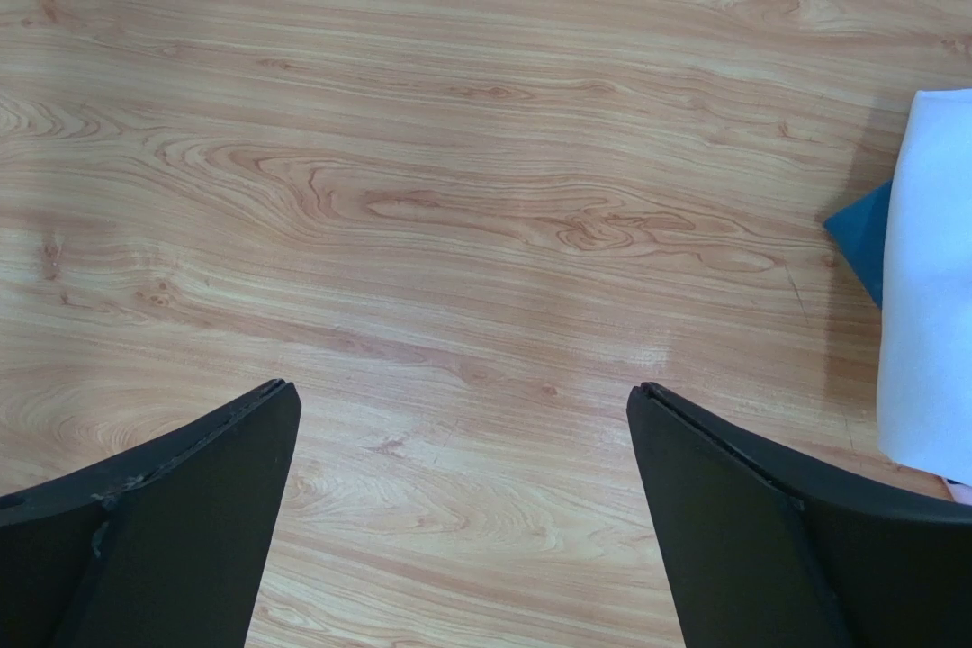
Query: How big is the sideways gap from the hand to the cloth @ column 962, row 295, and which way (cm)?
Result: Right by 23.3 cm
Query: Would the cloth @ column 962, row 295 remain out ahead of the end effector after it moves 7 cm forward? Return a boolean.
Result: True
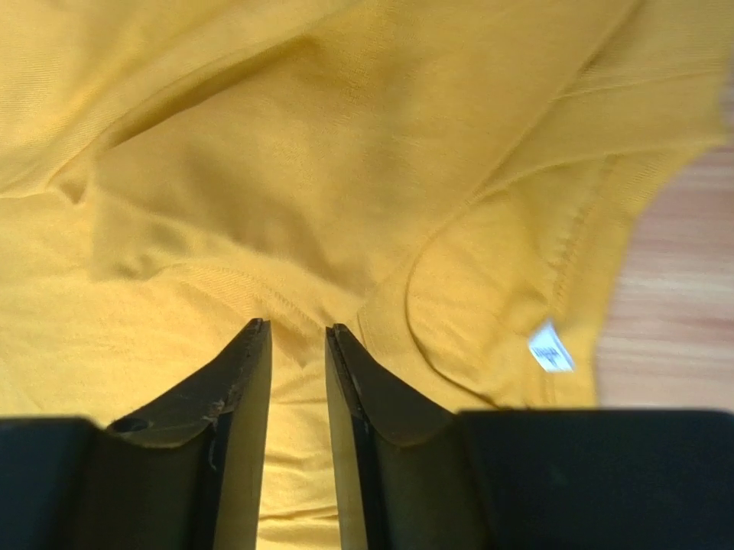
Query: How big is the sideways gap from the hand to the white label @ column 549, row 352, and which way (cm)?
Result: Right by 9.4 cm
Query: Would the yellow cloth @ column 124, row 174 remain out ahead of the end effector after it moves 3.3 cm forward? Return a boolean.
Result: True
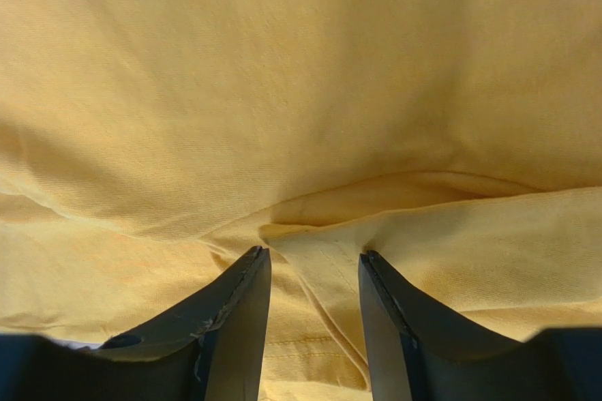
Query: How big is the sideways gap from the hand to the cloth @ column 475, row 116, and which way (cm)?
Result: Right by 4.8 cm
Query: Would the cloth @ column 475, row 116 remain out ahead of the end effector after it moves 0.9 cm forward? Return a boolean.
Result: True
